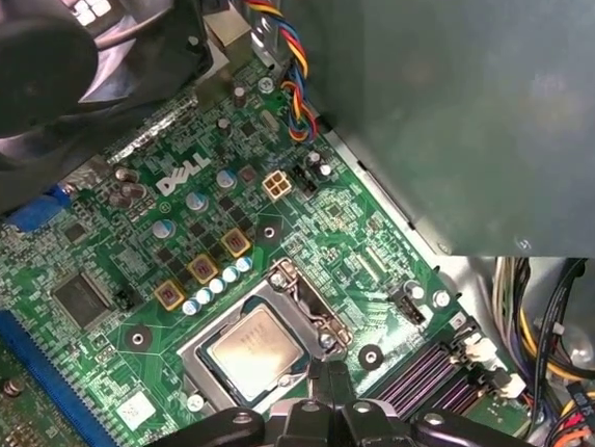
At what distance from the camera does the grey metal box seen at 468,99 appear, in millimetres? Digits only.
108
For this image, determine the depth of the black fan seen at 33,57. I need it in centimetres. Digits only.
8.9
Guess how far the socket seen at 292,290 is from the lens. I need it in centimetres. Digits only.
19.1
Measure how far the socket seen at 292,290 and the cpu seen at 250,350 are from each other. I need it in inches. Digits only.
1.3
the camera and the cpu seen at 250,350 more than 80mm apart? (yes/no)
Yes.
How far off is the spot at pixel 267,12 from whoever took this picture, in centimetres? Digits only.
12.3
